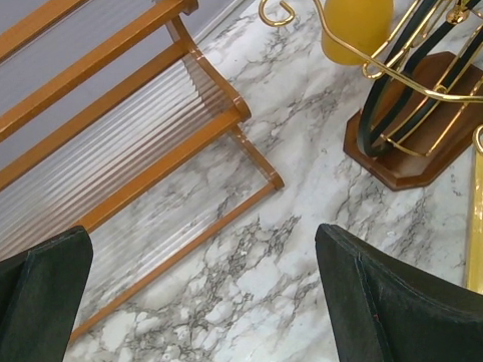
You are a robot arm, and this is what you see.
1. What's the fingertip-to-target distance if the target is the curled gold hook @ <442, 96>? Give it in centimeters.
Looks like 23.0 cm.
